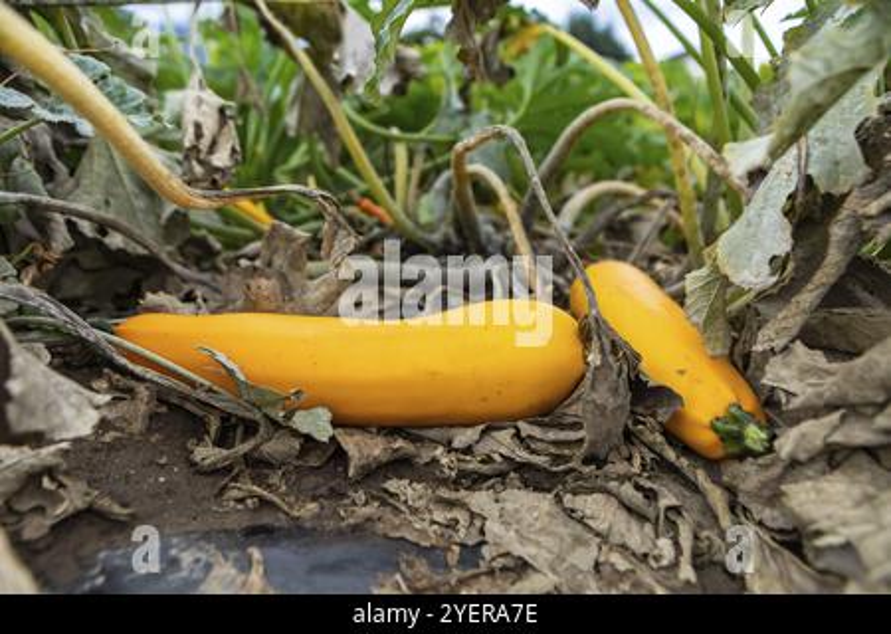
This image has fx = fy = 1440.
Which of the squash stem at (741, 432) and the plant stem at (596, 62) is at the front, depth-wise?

the squash stem

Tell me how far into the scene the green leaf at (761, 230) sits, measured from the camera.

65.1 centimetres.

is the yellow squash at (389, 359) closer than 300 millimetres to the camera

no

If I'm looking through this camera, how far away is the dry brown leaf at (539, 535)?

About 62.3 centimetres from the camera.

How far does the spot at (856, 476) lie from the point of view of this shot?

I'd estimate 60.3 centimetres.

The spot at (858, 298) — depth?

Its depth is about 67.9 centimetres.

